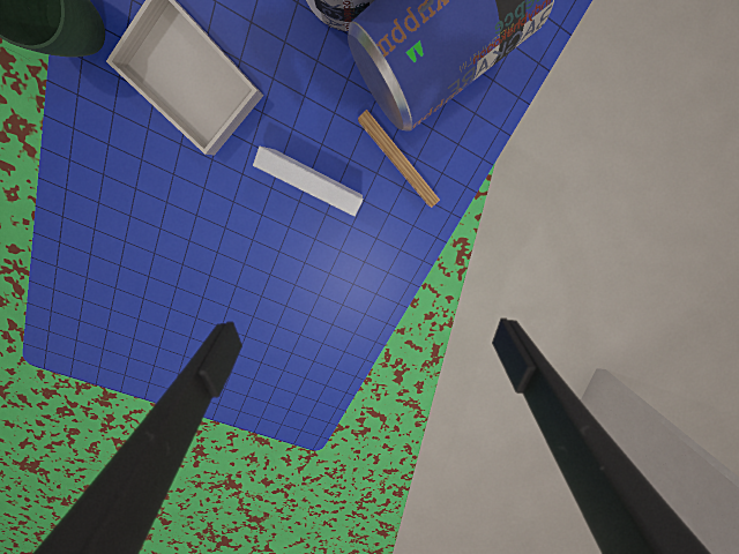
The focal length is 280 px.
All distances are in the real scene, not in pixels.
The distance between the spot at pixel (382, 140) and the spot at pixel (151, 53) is 18.5 centimeters.
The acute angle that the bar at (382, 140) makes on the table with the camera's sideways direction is 47°.
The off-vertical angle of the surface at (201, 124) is 90°.
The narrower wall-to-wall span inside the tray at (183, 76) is 6.0 centimeters.
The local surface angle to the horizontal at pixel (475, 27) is 23°.
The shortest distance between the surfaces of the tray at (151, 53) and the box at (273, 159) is 3.2 centimeters.
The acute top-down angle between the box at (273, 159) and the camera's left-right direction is 27°.
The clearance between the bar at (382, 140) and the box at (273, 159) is 3.8 centimeters.
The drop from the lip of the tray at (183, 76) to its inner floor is 1.3 centimeters.
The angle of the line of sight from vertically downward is 21°.
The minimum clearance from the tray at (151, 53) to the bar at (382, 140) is 7.8 centimeters.
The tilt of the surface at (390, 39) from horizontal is 13°.
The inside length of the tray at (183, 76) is 7.8 centimeters.
